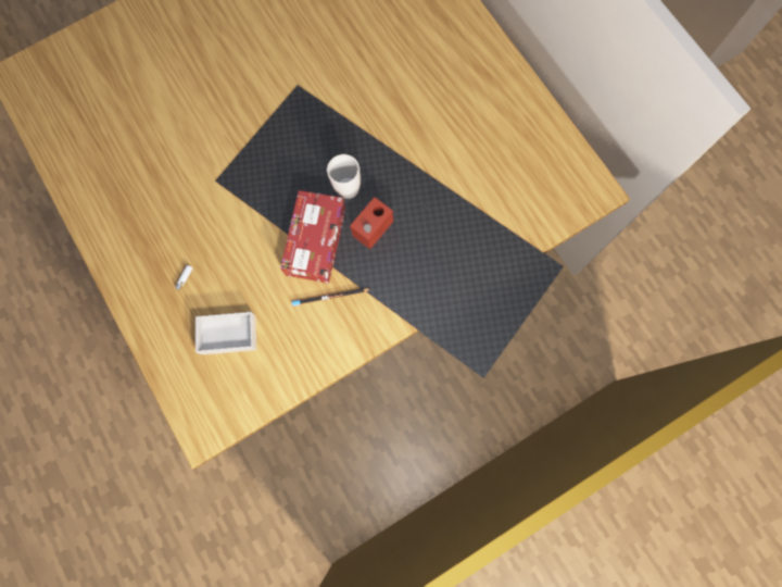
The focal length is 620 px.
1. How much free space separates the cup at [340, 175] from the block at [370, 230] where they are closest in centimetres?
3.9 cm
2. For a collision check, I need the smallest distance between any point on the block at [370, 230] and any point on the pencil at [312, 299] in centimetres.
7.2 cm
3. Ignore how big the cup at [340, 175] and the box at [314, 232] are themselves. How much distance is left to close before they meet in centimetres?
1.2 cm
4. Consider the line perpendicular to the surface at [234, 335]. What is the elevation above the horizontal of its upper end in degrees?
90 deg
